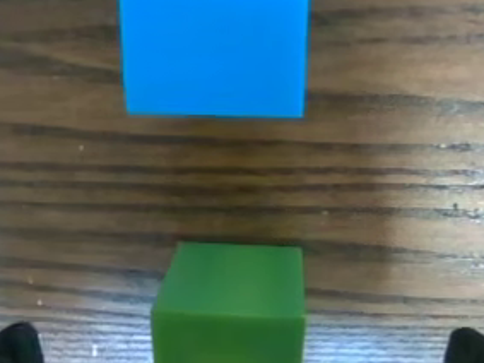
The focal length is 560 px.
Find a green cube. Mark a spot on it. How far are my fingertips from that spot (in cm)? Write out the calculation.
Where the fingertips would meet: at (241, 354), depth ≈ 9.9 cm
Green cube: at (228, 317), depth ≈ 9.2 cm
Ahead = object depth − fingertip depth = 9.2 − 9.9 = -0.7 cm
Right of the fingertips ≈ -0.2 cm
Down from the fingertips ≈ -0.8 cm
Distance = √(ahead² + right² + down²) = √((-0.7)² + (-0.2)² + (-0.8)²) = 1.1 cm
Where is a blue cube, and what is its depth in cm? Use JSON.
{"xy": [214, 17], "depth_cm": 7.5}
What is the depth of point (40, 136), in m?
0.112
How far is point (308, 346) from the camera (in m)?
0.123
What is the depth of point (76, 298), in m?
0.123
